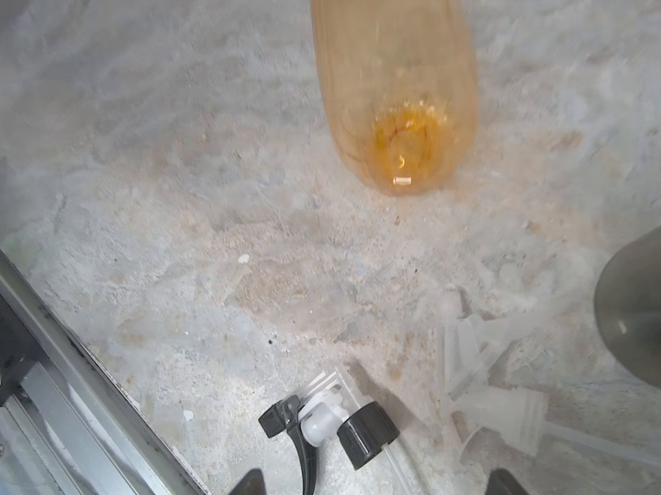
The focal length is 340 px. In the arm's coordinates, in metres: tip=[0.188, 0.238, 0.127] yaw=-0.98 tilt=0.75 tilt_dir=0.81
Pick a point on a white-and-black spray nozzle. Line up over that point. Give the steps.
White-and-black spray nozzle: pixel (328, 407)
Spot straight below the gripper: (417, 433)
Offset right in the picture ≈ -0.050 m
Offset up in the picture ≈ 0.014 m
Picture right, in the arm's axes = (cos(yaw), sin(yaw)) = (cos(-0.98), sin(-0.98)) = (0.557, -0.830)
Picture up, in the arm's axes = (-sin(yaw), cos(yaw)) = (0.830, 0.557)
Move = offset right * picture right + offset up * picture up = -0.050 * (0.557, -0.830) + 0.014 * (0.830, 0.557) = (-0.016, 0.049) m
Goal = tip + move = (0.188, 0.238) + (-0.016, 0.049) = (0.172, 0.287) m
Length of the move = sqrt((-0.016)^2 + 0.049^2) = 0.052 m
Lined up to begin with (within 0.02 m)? 0.052 >= 0.02, so no
